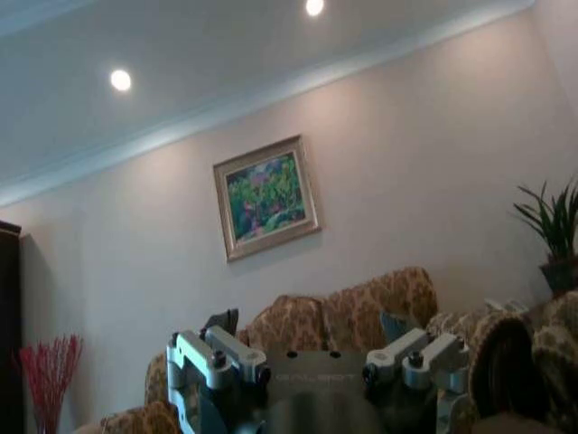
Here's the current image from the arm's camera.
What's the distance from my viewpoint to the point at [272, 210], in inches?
94.9 inches
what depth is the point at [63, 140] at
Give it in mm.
2462 millimeters
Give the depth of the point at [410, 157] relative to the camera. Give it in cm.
239.7 centimeters
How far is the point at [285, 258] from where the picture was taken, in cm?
233.6 centimeters
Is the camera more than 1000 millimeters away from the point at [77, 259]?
yes
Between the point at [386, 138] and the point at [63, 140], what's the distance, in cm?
272.3 centimeters
